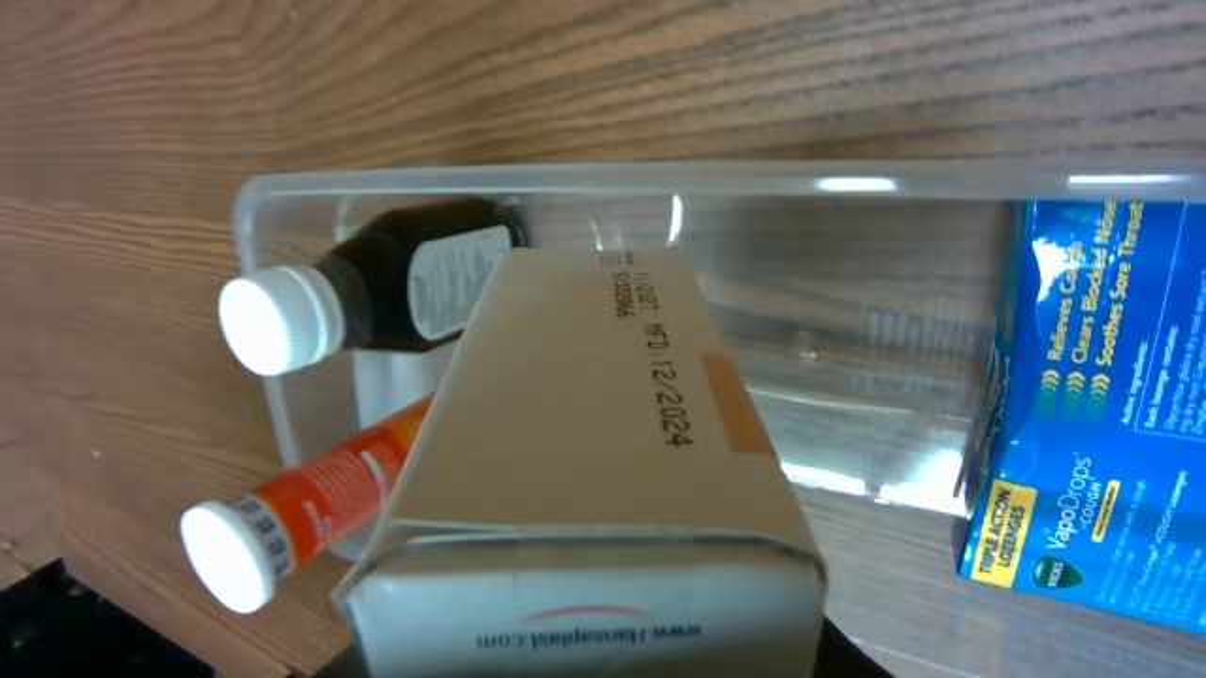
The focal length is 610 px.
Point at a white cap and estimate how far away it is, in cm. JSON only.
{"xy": [277, 304], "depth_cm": 16.9}
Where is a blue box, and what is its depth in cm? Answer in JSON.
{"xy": [1086, 462], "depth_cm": 15.2}
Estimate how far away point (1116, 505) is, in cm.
15.2
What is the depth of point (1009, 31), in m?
0.17
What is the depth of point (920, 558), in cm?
22.0
